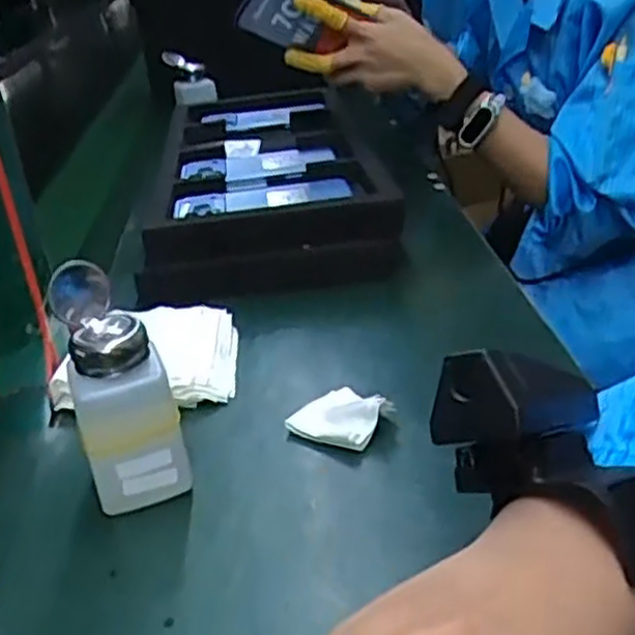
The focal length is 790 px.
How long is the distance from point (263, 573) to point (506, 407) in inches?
7.62

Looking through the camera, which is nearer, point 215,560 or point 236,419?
point 215,560

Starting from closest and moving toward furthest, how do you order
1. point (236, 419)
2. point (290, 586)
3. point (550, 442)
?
1. point (550, 442)
2. point (290, 586)
3. point (236, 419)

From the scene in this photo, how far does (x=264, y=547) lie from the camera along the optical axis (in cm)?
40.7

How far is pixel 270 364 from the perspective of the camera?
56.8 cm

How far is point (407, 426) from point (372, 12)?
0.493 m

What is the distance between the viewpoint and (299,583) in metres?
0.385

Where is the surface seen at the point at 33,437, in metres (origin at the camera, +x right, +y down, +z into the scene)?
(-0.179, 0.076, 0.498)

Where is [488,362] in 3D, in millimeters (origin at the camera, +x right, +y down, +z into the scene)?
(54, 14, 250)

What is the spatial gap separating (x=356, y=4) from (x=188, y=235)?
0.331m

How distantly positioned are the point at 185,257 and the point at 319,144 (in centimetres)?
25.7

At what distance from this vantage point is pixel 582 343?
0.806 meters

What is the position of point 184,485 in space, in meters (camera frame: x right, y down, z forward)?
(-0.075, 0.095, 0.446)

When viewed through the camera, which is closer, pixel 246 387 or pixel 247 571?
pixel 247 571

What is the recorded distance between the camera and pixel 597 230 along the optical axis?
77.2cm

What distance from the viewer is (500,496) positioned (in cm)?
26.1

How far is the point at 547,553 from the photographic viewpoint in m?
0.235

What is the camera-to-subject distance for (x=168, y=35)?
1333 millimetres

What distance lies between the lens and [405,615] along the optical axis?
8.15 inches

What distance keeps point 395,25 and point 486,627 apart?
0.704 metres

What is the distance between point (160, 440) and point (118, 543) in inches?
2.29

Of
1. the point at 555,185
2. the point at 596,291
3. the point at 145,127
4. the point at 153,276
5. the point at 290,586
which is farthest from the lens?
the point at 145,127
